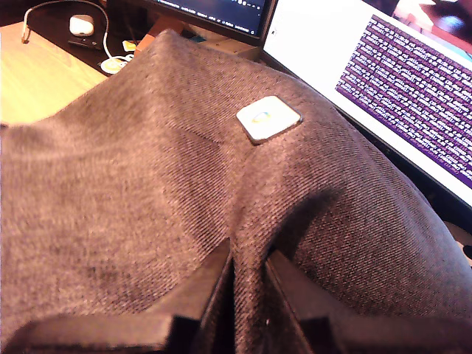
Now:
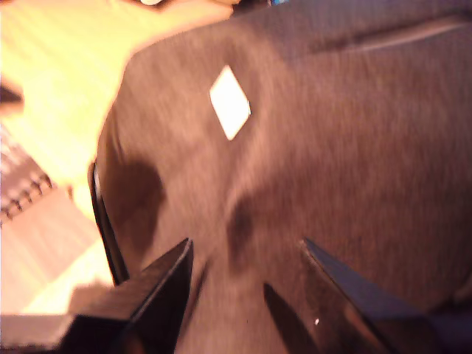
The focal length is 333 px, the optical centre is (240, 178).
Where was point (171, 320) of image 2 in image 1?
on the gripper
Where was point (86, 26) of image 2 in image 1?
[44, 81]
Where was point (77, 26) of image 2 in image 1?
[34, 78]
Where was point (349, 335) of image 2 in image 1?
on the gripper
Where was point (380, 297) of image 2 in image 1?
on the gripper
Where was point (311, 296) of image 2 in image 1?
on the gripper
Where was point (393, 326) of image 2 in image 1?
on the gripper
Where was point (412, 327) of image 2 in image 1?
on the gripper
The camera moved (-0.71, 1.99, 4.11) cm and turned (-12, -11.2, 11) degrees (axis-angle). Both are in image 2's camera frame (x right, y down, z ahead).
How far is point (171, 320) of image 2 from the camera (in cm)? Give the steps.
Match in image 1: it moves with the camera, so can't triangulate
Depth by eye ≈ 10.5 cm
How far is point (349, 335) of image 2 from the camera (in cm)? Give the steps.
Match in image 1: it moves with the camera, so can't triangulate
Depth by eye ≈ 8.8 cm
